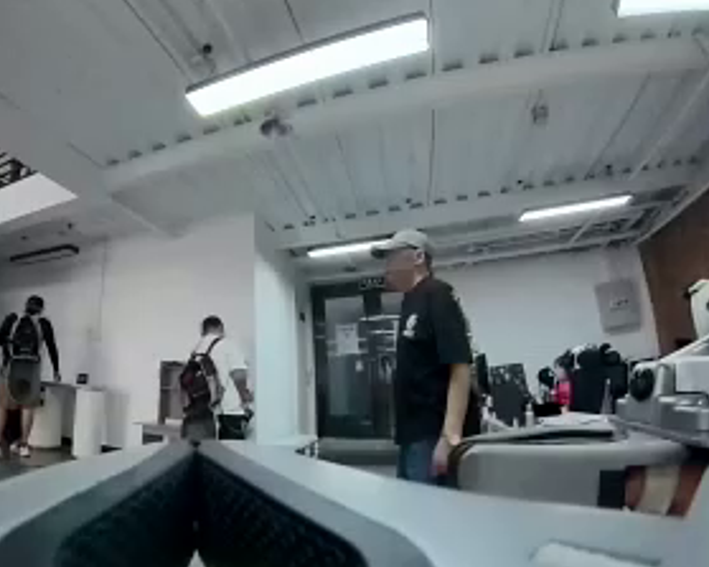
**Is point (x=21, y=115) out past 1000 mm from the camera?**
Yes

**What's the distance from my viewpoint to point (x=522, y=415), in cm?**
Somewhere near 373.6 cm.

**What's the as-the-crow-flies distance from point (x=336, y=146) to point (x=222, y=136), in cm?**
Somewhere around 106.6 cm.

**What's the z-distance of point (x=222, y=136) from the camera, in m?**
Looks like 2.762 m.

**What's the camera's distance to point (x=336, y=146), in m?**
3.389 m or so.

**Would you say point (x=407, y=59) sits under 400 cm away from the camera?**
Yes

